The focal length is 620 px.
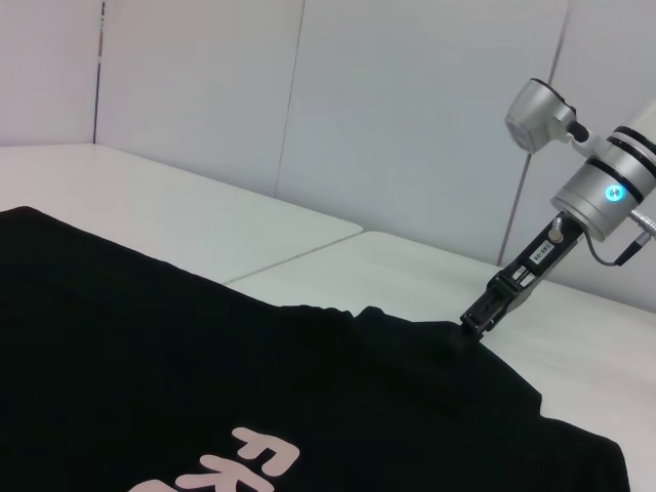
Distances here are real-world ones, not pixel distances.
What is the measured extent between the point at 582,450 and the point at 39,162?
0.787 m

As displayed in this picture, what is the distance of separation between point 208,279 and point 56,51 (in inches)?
21.96

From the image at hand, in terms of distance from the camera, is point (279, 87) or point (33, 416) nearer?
point (33, 416)

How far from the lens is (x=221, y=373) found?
44.3cm

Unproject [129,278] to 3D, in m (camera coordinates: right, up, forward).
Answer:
(-0.174, -0.027, 0.569)

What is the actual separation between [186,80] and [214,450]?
0.714 m

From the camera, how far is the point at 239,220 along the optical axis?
2.622ft

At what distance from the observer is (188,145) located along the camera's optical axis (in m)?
0.982

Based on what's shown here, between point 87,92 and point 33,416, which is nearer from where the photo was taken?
point 33,416

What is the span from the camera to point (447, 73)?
79.5 cm

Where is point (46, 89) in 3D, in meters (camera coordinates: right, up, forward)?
(-0.415, 0.242, 0.955)

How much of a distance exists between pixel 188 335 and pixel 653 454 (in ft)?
1.146

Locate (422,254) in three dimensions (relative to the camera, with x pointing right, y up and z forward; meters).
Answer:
(0.133, -0.007, 0.814)

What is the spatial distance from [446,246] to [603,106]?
254 millimetres

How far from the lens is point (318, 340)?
0.508 metres

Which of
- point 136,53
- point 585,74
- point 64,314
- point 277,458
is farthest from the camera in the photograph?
point 136,53

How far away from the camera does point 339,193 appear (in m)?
0.896

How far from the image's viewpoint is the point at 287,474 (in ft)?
1.155

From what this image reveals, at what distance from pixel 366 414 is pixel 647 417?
24.0cm

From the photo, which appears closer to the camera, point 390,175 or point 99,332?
point 99,332

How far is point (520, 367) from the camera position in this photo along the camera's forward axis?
54.3 cm

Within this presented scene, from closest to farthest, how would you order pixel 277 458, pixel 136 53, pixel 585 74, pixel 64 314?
1. pixel 277 458
2. pixel 64 314
3. pixel 585 74
4. pixel 136 53

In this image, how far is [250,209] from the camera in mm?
861
